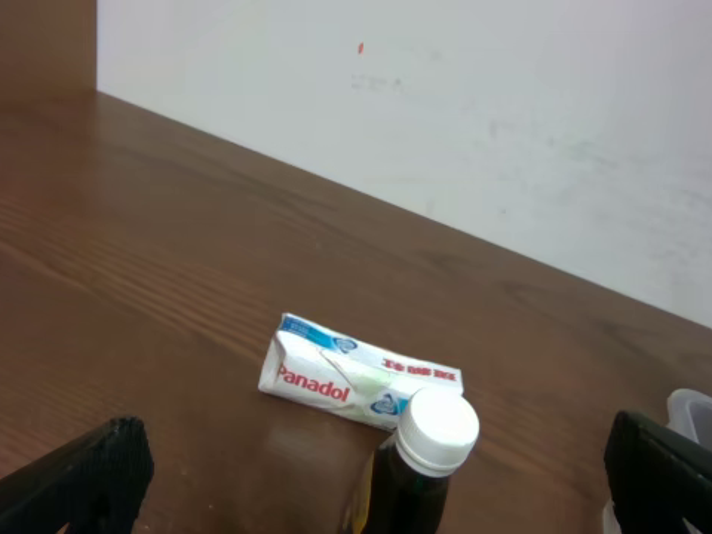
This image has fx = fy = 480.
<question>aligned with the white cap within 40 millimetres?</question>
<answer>No</answer>
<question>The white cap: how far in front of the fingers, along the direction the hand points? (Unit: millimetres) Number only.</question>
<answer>66</answer>
